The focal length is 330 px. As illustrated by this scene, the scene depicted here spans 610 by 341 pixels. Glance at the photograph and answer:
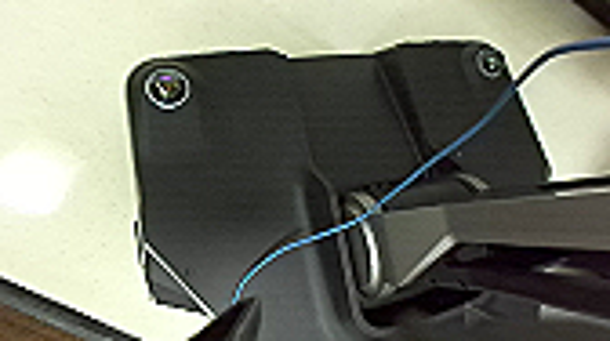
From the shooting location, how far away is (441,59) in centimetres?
56.6

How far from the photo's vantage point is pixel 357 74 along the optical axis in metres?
0.56

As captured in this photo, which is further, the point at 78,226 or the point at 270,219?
the point at 78,226

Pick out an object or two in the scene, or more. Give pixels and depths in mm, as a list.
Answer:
- pale floor (63,110): 651 mm

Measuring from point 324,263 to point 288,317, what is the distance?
0.07 m

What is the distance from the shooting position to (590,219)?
0.599 feet

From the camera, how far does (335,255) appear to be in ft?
1.28

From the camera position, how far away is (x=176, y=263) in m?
0.38

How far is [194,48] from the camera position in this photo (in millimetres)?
733

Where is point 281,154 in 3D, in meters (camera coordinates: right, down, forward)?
(-0.031, -0.022, 0.440)

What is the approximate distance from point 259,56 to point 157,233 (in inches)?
10.91

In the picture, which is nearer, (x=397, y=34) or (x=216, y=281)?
(x=216, y=281)

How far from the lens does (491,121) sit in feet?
1.84

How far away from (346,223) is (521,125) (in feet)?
1.36

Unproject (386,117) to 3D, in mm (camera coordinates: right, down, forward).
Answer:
(136, -87, 546)

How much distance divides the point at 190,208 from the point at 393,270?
245mm

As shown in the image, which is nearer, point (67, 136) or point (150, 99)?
point (150, 99)

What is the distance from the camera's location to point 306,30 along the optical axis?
829 mm
